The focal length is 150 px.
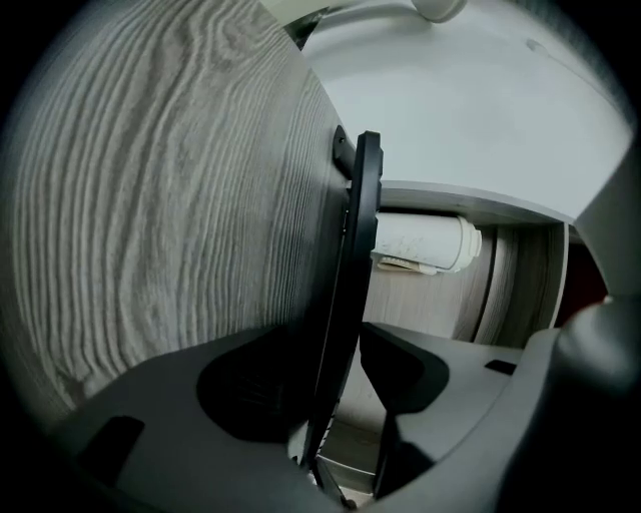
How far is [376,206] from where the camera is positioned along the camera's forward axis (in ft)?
0.27

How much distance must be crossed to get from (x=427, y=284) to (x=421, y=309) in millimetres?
52

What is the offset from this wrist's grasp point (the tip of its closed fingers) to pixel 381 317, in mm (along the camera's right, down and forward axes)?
(117, 79, 183)

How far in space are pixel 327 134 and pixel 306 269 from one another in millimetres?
128

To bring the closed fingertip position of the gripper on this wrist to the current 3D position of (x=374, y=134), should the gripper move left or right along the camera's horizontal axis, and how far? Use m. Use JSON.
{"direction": "right", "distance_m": 0.027}

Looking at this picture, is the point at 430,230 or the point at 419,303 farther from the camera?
the point at 419,303

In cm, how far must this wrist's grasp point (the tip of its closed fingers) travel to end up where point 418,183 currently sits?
17.8

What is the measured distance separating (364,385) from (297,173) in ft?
1.45

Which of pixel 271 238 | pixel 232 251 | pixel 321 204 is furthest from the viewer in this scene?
pixel 321 204

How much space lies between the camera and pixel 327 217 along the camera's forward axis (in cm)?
14.3

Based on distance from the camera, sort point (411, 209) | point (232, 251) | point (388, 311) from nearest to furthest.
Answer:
point (232, 251) → point (411, 209) → point (388, 311)

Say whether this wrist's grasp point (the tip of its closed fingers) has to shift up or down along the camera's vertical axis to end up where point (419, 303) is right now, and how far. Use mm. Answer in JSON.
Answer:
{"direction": "down", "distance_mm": 44}

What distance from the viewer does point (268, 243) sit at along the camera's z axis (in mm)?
83

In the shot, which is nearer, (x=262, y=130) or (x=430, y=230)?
(x=262, y=130)

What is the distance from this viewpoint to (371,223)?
0.264ft

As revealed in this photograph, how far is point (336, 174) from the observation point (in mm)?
150

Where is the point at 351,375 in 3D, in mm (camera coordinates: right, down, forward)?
(71, 297, 310)

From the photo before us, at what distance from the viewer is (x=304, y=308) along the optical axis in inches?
4.94

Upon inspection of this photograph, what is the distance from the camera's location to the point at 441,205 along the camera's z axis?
17.4 centimetres

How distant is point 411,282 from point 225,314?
0.31 m

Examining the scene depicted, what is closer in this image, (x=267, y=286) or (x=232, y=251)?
(x=232, y=251)

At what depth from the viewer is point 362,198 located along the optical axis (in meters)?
0.08

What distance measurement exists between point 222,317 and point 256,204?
0.189 feet

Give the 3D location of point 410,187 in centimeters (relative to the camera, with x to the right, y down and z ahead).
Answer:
(10.4, -7.8, 15.5)

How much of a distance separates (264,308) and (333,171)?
5.45 inches

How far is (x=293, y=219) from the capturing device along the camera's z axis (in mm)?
100

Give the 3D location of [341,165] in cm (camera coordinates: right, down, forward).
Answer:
(2.1, -9.9, 15.4)
